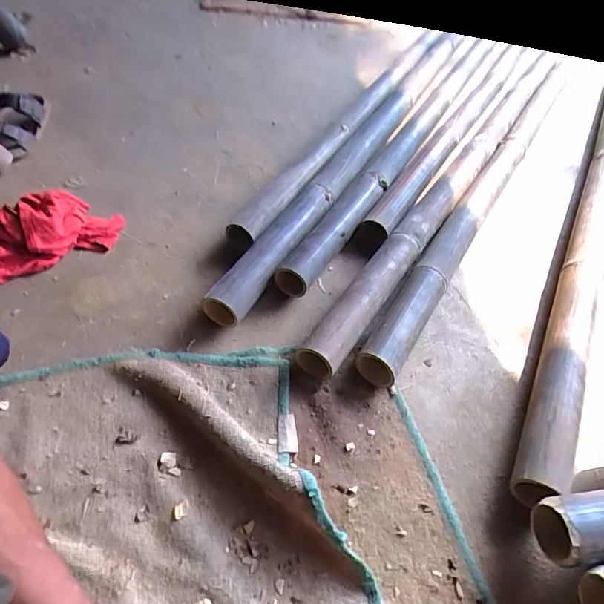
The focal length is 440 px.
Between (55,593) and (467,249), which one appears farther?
(467,249)

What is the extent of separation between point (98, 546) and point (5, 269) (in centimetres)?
44.9

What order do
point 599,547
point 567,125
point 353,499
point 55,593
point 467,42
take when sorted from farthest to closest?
point 467,42
point 567,125
point 353,499
point 599,547
point 55,593

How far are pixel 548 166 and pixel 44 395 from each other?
1.120 meters

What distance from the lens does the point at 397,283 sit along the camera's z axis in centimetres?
71.3

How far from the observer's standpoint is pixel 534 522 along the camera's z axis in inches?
18.59

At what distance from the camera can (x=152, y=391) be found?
0.581 m

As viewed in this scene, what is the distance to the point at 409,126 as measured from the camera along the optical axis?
1.003 m

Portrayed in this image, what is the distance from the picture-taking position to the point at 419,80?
1125 mm

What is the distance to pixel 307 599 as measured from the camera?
0.457 m

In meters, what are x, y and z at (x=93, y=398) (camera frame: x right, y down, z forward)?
(-0.271, 0.125, 0.578)

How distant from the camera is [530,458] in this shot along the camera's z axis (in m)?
0.524

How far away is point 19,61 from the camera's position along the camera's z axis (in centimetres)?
115.7

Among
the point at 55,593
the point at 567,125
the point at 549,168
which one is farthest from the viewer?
the point at 567,125

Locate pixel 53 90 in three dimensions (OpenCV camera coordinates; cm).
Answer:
(-62.1, -53.0, 111.1)

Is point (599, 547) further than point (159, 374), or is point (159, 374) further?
point (159, 374)

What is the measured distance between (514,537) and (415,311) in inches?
12.08

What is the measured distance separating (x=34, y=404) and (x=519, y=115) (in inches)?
47.95

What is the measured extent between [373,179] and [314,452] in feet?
1.778

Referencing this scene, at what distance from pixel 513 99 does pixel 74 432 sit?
4.126 ft

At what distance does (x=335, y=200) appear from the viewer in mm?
862

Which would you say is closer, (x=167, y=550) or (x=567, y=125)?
(x=167, y=550)

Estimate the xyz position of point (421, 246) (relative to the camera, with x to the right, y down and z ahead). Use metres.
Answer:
(0.206, -0.096, 0.769)
